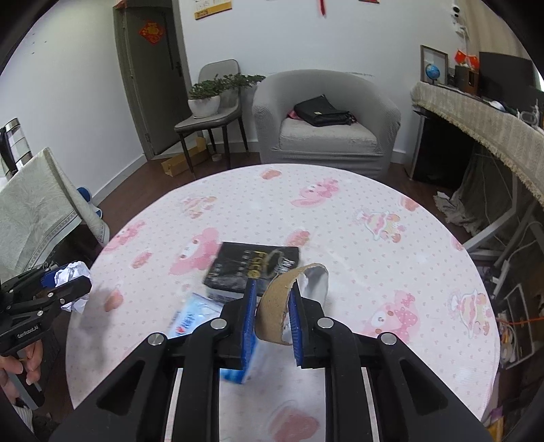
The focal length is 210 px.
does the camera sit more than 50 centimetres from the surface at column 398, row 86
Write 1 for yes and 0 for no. 1
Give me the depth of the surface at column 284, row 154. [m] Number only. 0.948
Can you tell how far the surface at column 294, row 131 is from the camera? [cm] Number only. 92.2
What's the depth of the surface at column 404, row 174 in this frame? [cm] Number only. 126.8
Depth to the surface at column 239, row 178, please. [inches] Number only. 12.7
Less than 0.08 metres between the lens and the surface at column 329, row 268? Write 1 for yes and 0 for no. 0
